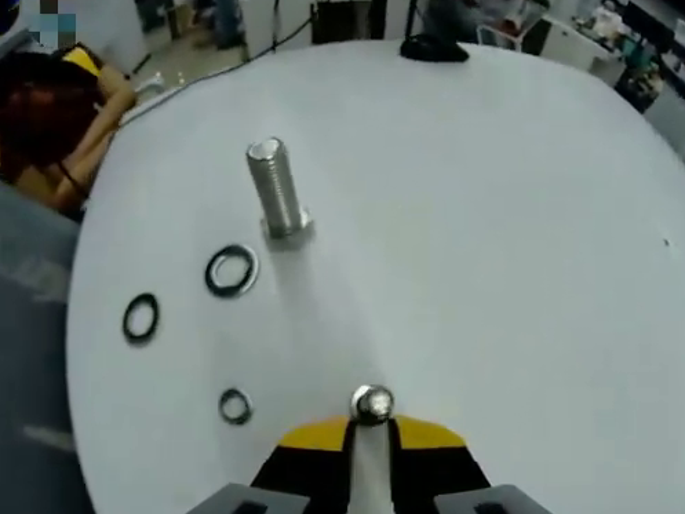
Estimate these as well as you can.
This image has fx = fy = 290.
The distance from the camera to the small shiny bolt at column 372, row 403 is 13.1cm.
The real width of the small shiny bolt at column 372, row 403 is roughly 2.0cm.
